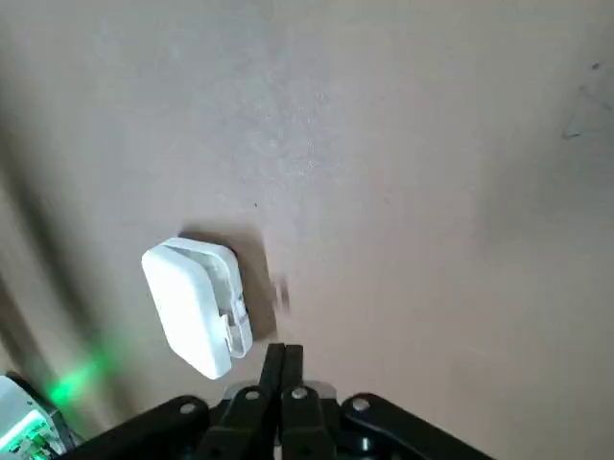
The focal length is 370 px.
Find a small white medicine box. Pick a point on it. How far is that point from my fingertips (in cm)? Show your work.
Where the fingertips would meet: pixel (287, 361), depth ~ 15.6 cm
Small white medicine box: pixel (197, 307), depth ~ 27.3 cm
Ahead = object depth - fingertip depth = 27.3 - 15.6 = 11.7 cm
Right of the fingertips ~ -7.3 cm
Down from the fingertips ~ 0.1 cm
Straight-line distance = sqrt(ahead**2 + right**2 + down**2) = sqrt(11.7**2 + (-7.3)**2 + 0.1**2) = 13.8 cm
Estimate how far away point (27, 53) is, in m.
0.299
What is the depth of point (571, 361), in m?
0.215
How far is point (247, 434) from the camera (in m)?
0.086
